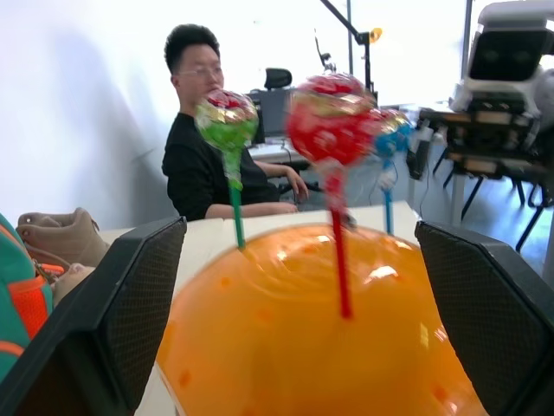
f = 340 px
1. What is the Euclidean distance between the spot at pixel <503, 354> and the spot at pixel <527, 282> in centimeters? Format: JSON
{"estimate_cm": 1.5}
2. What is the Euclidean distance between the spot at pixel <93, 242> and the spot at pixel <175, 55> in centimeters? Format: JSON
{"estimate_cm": 69.4}
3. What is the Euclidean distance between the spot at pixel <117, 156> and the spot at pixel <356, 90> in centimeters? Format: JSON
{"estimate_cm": 96.7}
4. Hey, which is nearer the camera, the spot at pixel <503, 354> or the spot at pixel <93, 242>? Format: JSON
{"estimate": "spot at pixel <503, 354>"}
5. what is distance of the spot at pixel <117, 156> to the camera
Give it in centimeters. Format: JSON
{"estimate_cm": 96.3}
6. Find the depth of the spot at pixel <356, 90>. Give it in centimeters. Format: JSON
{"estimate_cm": 13.4}
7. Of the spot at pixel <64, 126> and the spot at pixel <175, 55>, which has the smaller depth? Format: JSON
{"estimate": "spot at pixel <64, 126>"}
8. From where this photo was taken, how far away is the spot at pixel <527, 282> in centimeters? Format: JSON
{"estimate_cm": 6.4}
